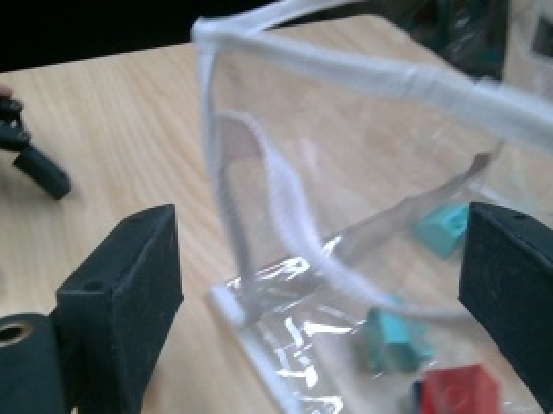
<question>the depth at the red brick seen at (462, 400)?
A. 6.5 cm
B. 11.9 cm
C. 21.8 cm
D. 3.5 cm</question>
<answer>C.</answer>
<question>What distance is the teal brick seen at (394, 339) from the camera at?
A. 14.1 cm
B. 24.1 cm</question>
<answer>B.</answer>
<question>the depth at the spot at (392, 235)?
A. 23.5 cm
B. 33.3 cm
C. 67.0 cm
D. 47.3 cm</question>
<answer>B.</answer>
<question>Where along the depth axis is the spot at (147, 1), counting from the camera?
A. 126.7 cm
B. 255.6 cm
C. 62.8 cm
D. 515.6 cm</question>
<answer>A.</answer>
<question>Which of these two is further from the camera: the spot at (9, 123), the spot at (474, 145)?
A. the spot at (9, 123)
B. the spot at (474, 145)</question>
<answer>B.</answer>
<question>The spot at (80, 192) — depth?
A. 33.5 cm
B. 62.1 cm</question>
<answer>A.</answer>
